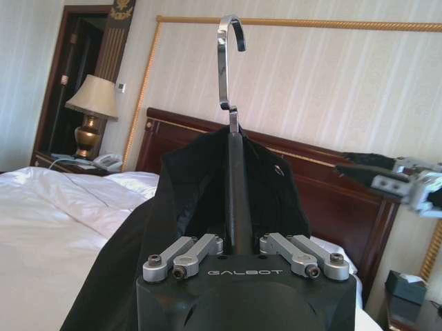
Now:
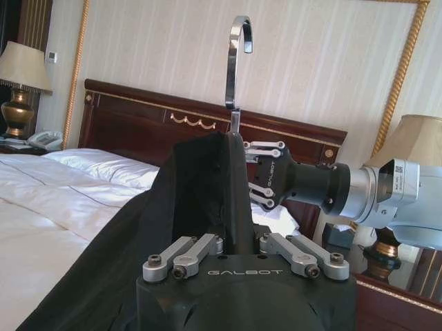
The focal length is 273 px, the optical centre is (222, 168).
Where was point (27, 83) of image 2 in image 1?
[98, 110]
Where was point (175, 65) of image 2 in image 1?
[232, 96]
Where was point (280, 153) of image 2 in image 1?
moved
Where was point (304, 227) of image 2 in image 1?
[362, 272]
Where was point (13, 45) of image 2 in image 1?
[91, 77]
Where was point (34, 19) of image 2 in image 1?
[109, 56]
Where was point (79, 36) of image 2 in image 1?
[146, 69]
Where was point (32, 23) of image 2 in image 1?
[108, 59]
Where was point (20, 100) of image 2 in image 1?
[90, 125]
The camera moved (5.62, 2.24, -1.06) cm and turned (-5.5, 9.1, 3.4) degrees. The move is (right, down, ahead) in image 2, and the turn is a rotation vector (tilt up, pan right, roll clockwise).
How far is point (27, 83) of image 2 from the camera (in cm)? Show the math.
Match in image 1: (98, 110)
Lens distortion: small
With the camera's turn undone = (98, 110) rotated by (5.5, -9.1, -3.4) degrees = (32, 85)
Parallax in x = 32 − 27 = 5 px, too small to triangulate
Depth ≈ 204.4 cm
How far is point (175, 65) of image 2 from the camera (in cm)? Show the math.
Match in image 1: (232, 96)
Lens distortion: small
With the camera's turn undone = (232, 96) rotated by (5.5, -9.1, -3.4) degrees = (183, 67)
Parallax in x = 183 − 175 = 8 px, too small to triangulate
Depth ≈ 196.2 cm
